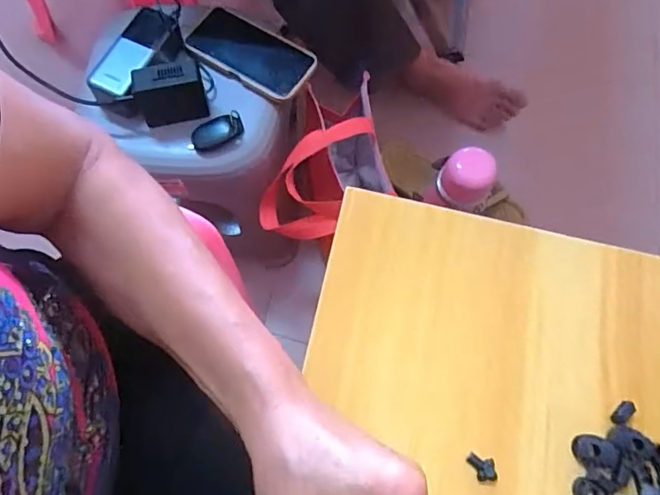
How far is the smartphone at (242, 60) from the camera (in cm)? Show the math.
Opposite edges: (196, 24), (304, 84)
Actual size across the line of sight: about 15.8 cm
Size in the image = sqrt((304 - 196)^2 + (84 - 24)^2) = 124 px
Focal length: about 530 px
Distance from the camera = focal length * actual size / size in the image = 530 * 15.8 / 124 = 67.5 cm
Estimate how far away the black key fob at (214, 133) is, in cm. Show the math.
Opposite edges: (191, 144), (242, 122)
Actual size across the line of sight: about 6.7 cm
Size in the image = sqrt((242 - 191)^2 + (144 - 122)^2) = 56 px
Distance from the camera = focal length * actual size / size in the image = 530 * 6.7 / 56 = 63.4 cm
